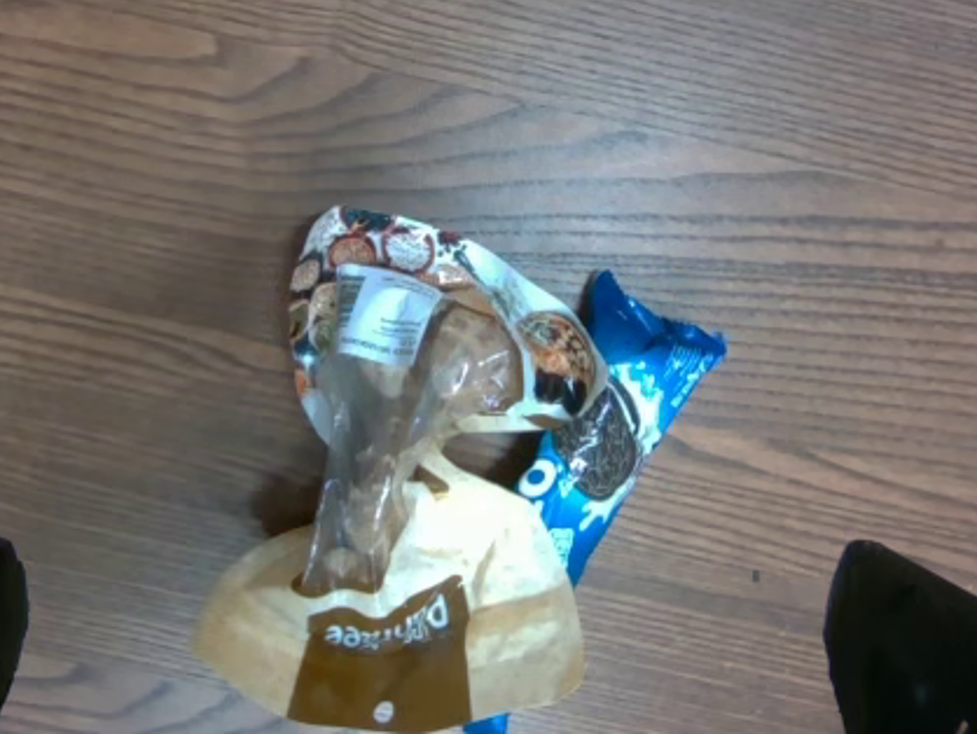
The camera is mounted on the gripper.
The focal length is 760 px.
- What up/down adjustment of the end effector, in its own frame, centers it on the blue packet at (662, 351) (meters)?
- 0.072 m down
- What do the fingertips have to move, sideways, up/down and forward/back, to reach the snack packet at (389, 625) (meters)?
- 0.009 m to the left, 0.162 m down and 0.138 m forward
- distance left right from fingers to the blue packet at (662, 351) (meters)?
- 0.098 m to the right
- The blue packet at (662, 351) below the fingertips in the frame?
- no
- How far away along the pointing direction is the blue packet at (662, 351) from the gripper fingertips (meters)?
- 0.192 m
